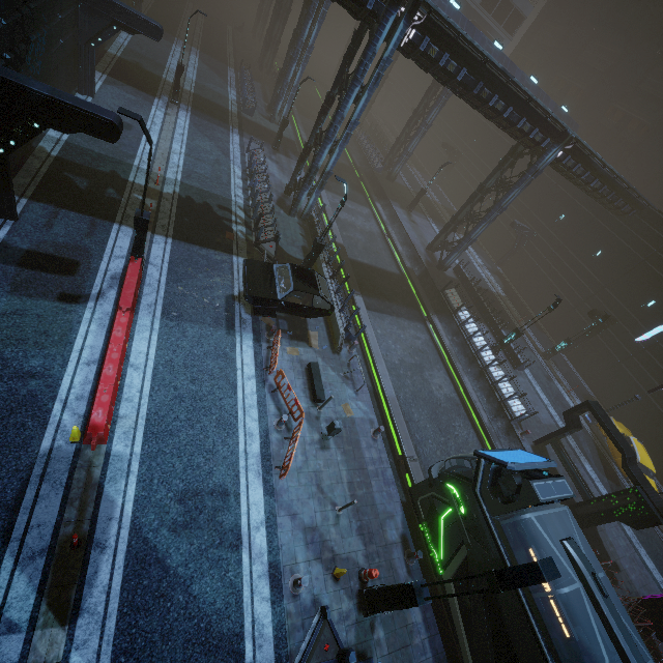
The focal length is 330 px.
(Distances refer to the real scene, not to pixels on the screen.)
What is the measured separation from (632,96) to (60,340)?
63932mm

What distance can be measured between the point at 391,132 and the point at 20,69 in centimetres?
5466

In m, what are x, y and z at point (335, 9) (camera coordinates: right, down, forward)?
(0.76, -67.19, 69.25)

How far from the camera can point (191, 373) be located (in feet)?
38.0

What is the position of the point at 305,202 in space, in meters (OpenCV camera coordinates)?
(-1.91, -9.34, 24.02)

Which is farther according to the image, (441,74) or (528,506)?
(441,74)

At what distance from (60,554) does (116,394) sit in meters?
3.97

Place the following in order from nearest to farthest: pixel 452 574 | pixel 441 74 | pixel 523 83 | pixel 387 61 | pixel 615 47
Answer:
pixel 452 574
pixel 387 61
pixel 441 74
pixel 523 83
pixel 615 47

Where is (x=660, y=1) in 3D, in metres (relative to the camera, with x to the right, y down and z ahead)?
(39.90, -40.03, 40.22)

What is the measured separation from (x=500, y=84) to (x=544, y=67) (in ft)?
174

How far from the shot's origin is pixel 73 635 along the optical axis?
268 inches

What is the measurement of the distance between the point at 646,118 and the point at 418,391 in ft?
159

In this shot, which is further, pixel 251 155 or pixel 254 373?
pixel 251 155

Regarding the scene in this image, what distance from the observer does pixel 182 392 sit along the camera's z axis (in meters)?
11.0

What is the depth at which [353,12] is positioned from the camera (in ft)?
49.3

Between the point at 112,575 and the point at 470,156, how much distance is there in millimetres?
52381

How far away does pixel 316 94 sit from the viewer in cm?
5100

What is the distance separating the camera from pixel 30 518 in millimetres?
7516

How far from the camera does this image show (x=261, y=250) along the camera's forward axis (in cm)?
1770

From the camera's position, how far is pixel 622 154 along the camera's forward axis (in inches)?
1654

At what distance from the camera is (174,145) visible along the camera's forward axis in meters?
20.2

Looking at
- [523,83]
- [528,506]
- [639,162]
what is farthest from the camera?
[639,162]
